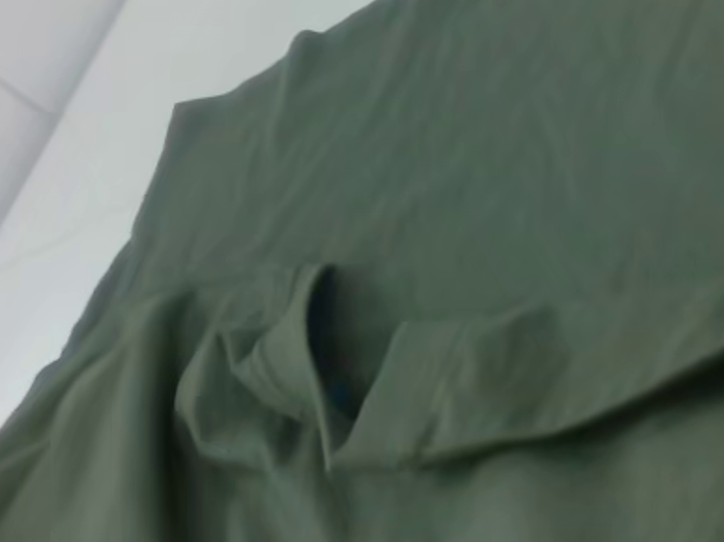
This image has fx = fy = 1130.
The camera sees the spot at pixel (23, 27) at a depth of 41.4in.
The estimated distance from the spot at pixel (491, 156) to the spot at pixel (642, 98) is 2.5in.
Measured from the camera, the farther of the spot at pixel (32, 30) and the spot at pixel (470, 283) is the spot at pixel (32, 30).
The image puts the spot at pixel (81, 223) at a depth of 31.4in.
The distance from the camera to the spot at pixel (491, 156) is 16.6in.
Measured point to point, the spot at pixel (367, 314) and the spot at pixel (81, 223) are 17.1in apart.
Looking through the camera, the spot at pixel (367, 314) is about 16.3in away.
Along the camera's viewing axis, the spot at pixel (642, 98) is 14.9in out.
